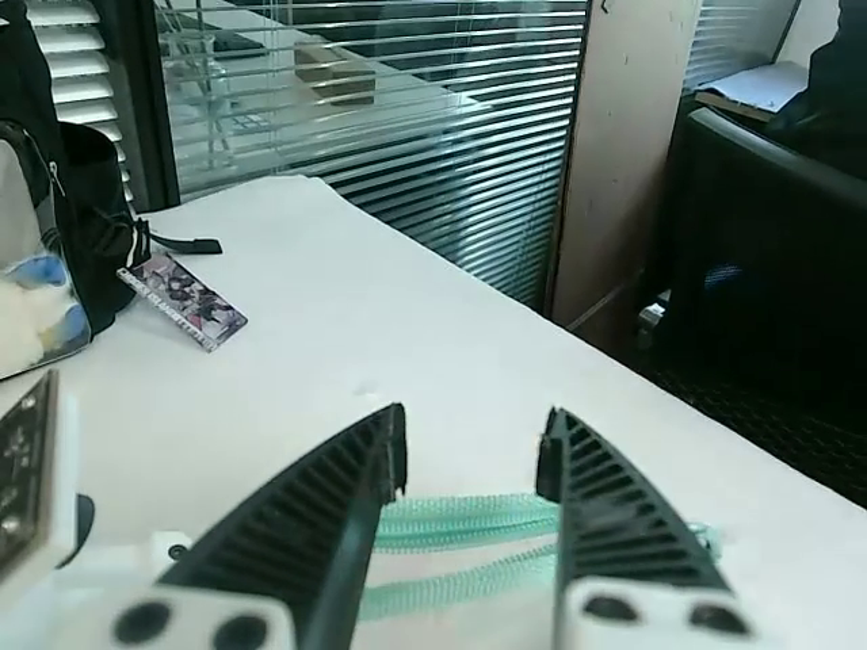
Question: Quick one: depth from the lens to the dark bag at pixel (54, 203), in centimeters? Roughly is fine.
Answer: Depth: 42 centimeters.

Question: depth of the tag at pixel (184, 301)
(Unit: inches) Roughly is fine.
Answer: Looks like 21 inches.

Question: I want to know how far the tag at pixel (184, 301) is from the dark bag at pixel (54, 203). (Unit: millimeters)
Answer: Somewhere around 129 millimeters.

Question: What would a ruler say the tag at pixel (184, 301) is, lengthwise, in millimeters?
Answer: My estimate is 101 millimeters.

